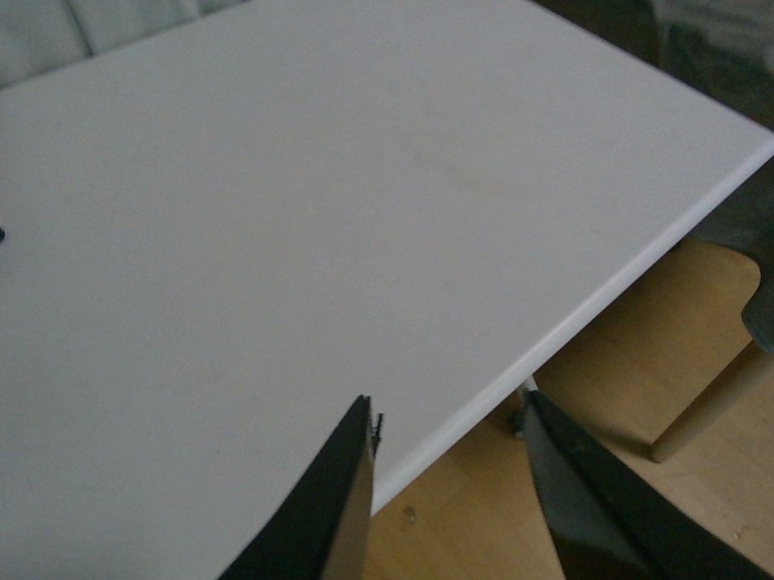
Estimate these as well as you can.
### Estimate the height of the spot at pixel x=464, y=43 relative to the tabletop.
~0.0 inches.

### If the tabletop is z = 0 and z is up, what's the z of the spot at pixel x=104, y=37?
~0.7 inches.

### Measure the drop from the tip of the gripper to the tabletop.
~7.0 inches.

